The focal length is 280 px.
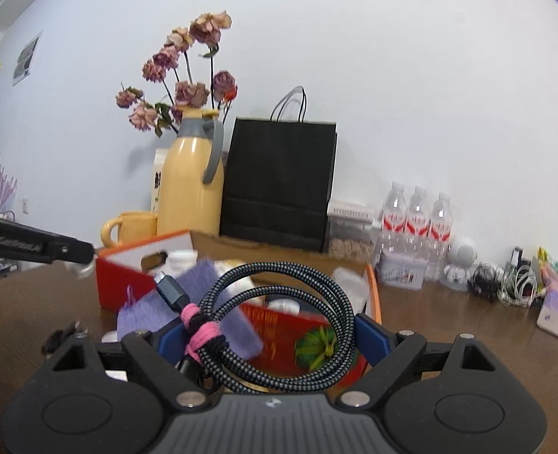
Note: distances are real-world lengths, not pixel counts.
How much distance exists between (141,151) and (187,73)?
302 mm

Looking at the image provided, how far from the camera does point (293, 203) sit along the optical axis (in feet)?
2.062

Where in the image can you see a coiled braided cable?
[274, 318]

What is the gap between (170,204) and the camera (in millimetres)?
538

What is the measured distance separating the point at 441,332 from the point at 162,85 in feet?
3.303

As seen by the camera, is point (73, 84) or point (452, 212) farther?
point (73, 84)

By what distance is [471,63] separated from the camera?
560 mm

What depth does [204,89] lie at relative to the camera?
0.567 meters

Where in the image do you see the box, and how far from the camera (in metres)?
[123, 280], 0.275 metres

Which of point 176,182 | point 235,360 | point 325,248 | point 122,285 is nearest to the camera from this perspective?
point 235,360

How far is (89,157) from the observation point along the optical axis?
3.012ft

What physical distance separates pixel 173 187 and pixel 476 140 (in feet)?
2.503

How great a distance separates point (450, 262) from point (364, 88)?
0.503 m

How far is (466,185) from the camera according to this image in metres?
0.617

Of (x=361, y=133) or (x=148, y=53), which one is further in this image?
(x=148, y=53)

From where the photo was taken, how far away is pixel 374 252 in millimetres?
600

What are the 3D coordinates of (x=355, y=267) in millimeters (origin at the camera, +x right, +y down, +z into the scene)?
(121, 64, 430)

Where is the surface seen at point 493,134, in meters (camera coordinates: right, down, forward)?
(0.590, -0.272, 0.575)

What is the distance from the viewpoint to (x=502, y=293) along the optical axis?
0.533 metres
